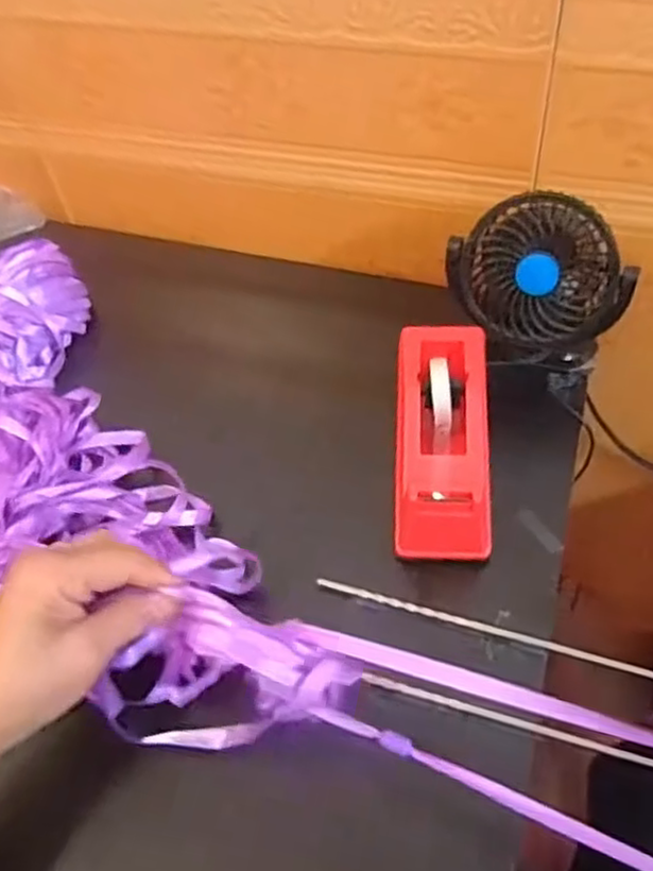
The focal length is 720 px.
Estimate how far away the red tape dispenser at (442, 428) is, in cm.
48.1
